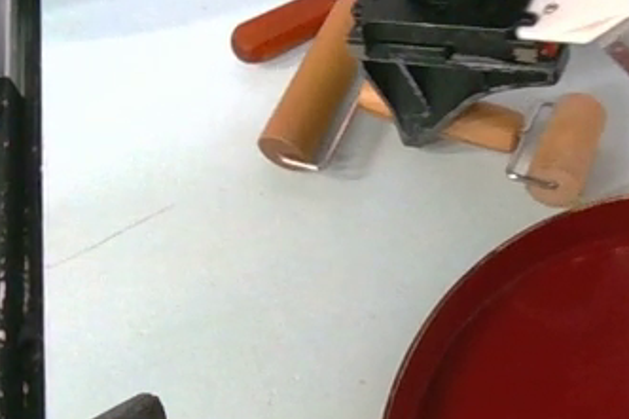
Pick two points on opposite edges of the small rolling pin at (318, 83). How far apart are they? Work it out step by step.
Actual span ≈ 3.5 cm
Endpoints: (297, 71), (351, 101)
Span in the image = sqrt((351 - 297)^2 + (101 - 71)^2) = 62 px
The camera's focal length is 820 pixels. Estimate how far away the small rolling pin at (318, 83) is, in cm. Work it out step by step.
Depth = focal length * actual span / span in the image = 820 * 3.5 / 62 = 46.3 cm
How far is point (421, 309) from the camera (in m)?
0.420
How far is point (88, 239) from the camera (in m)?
0.448
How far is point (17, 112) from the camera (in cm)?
49.4
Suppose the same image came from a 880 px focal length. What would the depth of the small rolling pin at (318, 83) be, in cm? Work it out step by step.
Depth = focal length * actual span / span in the image = 880 * 3.5 / 62 = 49.7 cm
